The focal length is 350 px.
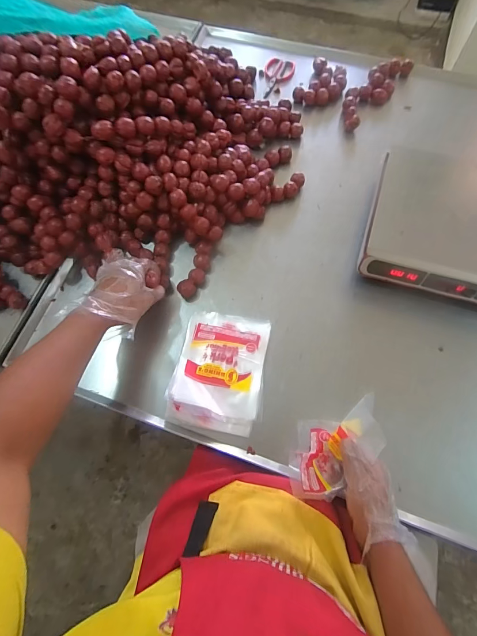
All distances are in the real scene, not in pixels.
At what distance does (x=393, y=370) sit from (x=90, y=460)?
3.782 ft

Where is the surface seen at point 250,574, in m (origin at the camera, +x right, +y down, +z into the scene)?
(0.013, 0.287, 0.387)

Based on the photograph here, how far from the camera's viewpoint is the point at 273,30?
212.8 cm

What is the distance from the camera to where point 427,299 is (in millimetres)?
706

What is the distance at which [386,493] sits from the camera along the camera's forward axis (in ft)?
1.613

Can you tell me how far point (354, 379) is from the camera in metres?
0.655

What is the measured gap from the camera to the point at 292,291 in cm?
72.6

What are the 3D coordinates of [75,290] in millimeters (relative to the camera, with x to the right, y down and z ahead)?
(-349, -60, 740)

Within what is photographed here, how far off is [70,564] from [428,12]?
10.681 ft

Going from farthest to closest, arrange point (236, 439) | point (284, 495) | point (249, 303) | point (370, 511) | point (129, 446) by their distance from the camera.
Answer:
1. point (129, 446)
2. point (249, 303)
3. point (236, 439)
4. point (284, 495)
5. point (370, 511)

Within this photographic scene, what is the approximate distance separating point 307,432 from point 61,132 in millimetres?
675

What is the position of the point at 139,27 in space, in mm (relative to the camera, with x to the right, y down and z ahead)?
(-270, -787, 937)

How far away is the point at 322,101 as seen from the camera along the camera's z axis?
2.881 ft

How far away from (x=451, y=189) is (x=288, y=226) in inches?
12.57

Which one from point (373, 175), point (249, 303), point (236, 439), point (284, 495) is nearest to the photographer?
point (284, 495)

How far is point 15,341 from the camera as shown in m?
0.677

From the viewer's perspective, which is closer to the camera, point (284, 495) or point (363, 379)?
point (284, 495)

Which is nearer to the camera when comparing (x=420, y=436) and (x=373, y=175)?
(x=420, y=436)

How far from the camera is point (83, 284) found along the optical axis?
2.425 feet

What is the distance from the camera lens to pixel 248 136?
0.834 meters

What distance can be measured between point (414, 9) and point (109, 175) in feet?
7.976

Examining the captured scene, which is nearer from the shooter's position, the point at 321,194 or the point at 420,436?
the point at 420,436

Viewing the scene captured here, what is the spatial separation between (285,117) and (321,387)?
651 mm
